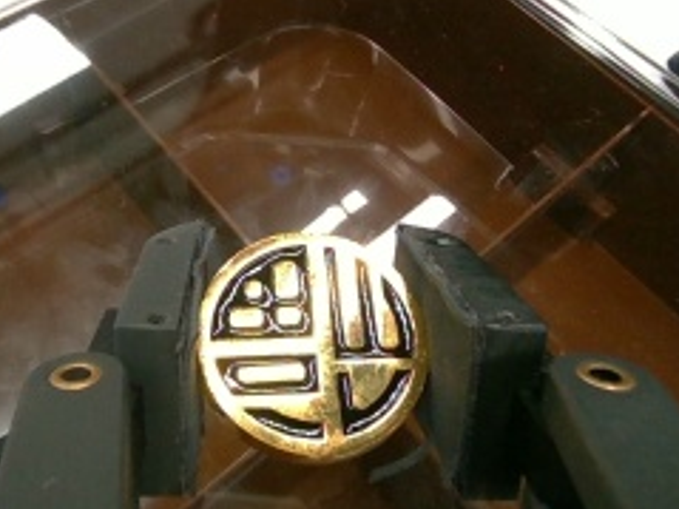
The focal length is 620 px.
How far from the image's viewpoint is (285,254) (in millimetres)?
90

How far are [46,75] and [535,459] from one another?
0.555ft

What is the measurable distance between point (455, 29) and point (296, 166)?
0.241ft

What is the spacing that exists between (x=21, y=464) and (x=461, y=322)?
51 mm

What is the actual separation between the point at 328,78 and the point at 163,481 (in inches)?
7.83

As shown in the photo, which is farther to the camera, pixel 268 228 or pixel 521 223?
pixel 268 228

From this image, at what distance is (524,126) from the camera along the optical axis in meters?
0.227

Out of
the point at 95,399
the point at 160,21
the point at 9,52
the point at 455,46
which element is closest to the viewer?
the point at 95,399

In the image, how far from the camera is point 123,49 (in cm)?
19.3

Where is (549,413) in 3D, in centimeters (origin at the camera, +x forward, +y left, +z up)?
(7.2, -2.3, -1.7)

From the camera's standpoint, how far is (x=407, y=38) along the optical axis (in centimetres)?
24.1

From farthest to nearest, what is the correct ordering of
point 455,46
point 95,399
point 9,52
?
1. point 455,46
2. point 9,52
3. point 95,399

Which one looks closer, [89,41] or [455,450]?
[455,450]

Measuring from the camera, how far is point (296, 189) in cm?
22.2

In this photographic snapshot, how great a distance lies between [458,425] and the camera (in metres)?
0.079

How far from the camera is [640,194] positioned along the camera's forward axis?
209 mm

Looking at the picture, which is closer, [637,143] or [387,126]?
[637,143]

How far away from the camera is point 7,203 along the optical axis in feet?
0.631

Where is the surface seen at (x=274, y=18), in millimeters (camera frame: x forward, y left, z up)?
(241, 26, 93)

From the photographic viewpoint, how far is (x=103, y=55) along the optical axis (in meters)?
0.189

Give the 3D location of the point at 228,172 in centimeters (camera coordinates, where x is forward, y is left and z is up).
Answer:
(21.9, 4.0, 3.0)

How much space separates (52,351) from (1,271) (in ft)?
0.106

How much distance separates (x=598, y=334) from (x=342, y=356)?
0.526ft
